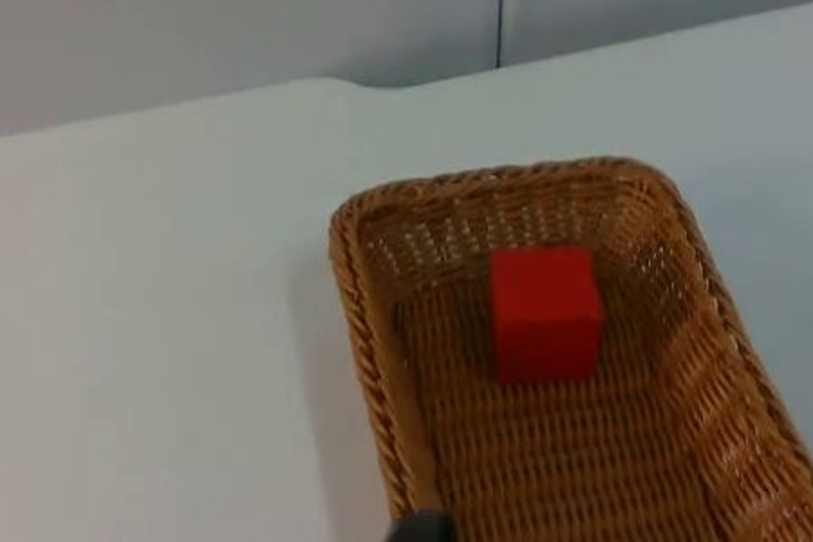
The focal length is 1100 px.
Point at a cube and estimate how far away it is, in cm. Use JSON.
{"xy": [544, 295], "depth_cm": 55.0}
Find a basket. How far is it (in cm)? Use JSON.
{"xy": [656, 541], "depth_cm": 52.3}
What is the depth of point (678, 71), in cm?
78.1
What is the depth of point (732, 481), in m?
0.529
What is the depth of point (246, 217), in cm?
67.9
